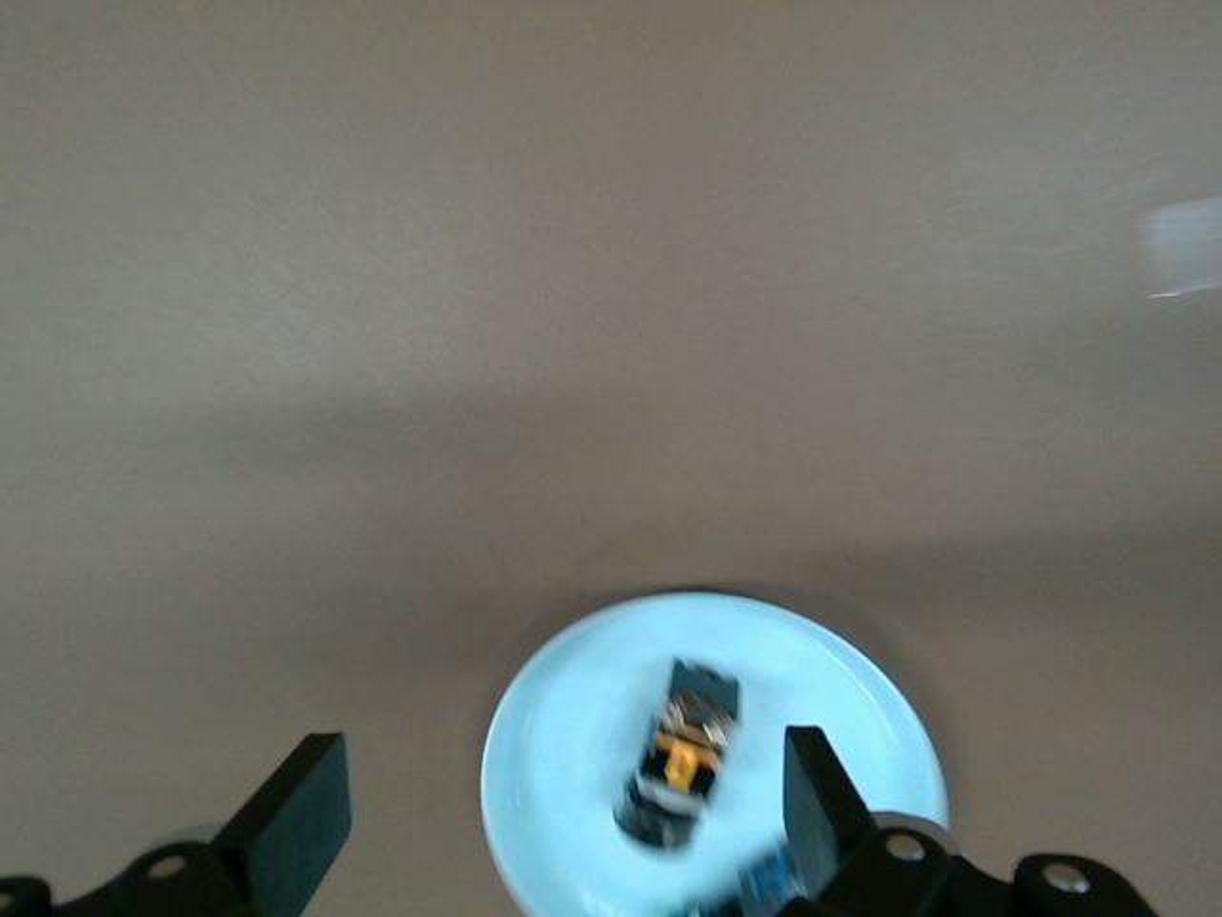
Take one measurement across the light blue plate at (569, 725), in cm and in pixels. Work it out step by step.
Physical span ≈ 17.7 cm
Edges: (483, 813), (887, 679)
Apparent span = √((887 − 483)² + (813 − 679)²) = 426 px
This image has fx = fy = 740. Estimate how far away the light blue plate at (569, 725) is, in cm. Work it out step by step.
Depth = focal length × physical span ÷ apparent span = 740 × 17.7 ÷ 426 = 30.7 cm
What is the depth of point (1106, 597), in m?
0.278
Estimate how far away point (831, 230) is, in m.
0.266
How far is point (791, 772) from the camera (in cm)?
14.1
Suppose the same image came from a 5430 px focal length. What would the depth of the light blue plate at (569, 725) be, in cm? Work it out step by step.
Depth = focal length × physical span ÷ apparent span = 5430 × 17.7 ÷ 426 = 225.6 cm
